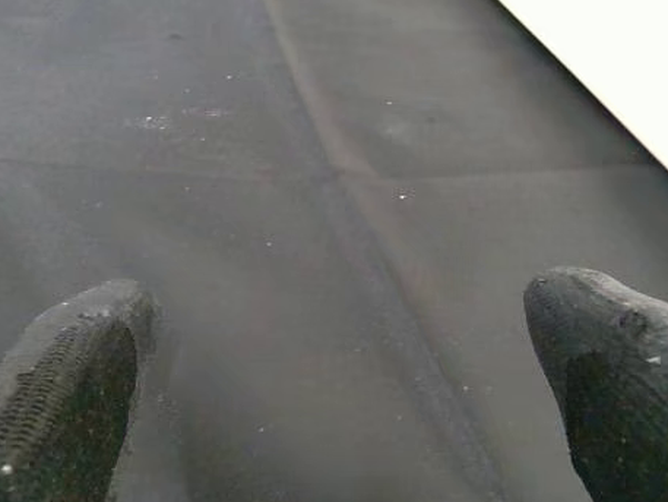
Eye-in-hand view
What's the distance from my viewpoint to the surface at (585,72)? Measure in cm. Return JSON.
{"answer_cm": 27.4}

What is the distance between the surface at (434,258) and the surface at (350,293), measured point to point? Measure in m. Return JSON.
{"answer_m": 0.034}

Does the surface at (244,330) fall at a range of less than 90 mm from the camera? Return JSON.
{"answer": false}

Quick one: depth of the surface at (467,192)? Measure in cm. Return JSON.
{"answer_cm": 22.6}

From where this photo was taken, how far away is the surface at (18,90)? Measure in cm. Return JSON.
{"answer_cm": 24.4}

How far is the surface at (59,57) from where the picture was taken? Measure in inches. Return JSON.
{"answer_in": 10.4}

